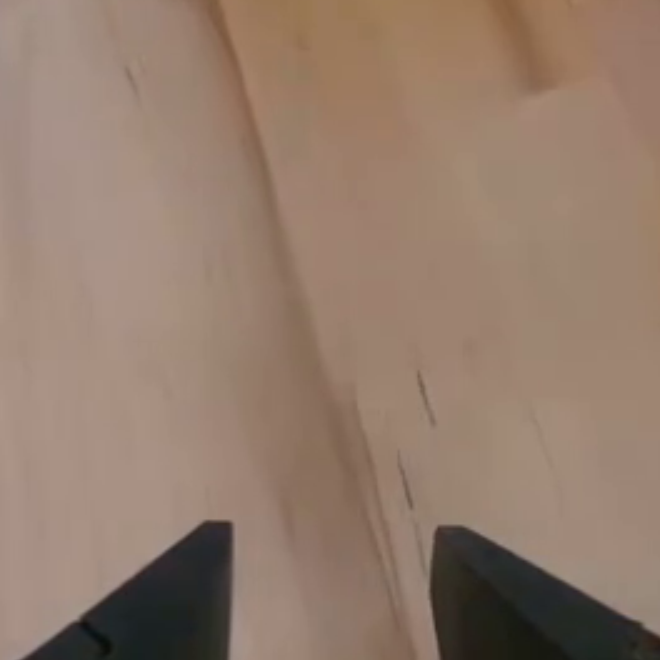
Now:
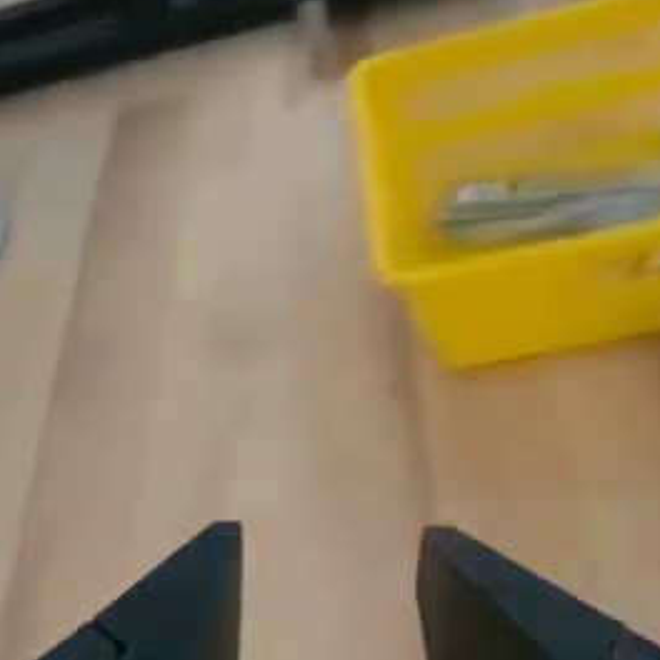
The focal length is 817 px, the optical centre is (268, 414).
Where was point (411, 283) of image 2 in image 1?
out of view
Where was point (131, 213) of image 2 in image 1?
out of view
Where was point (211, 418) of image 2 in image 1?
out of view
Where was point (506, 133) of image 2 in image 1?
out of view
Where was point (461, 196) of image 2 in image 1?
out of view
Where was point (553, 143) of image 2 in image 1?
out of view
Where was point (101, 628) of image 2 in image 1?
on the gripper
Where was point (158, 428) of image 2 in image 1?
out of view
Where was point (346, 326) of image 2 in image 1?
out of view
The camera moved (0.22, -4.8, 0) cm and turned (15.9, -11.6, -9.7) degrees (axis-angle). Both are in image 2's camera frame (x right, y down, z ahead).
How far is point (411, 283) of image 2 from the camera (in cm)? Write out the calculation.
In image 1: out of view, so can't triangulate
Depth by eye ≈ 22.2 cm
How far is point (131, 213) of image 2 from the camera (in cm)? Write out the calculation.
In image 1: out of view, so can't triangulate
Depth by eye ≈ 36.7 cm
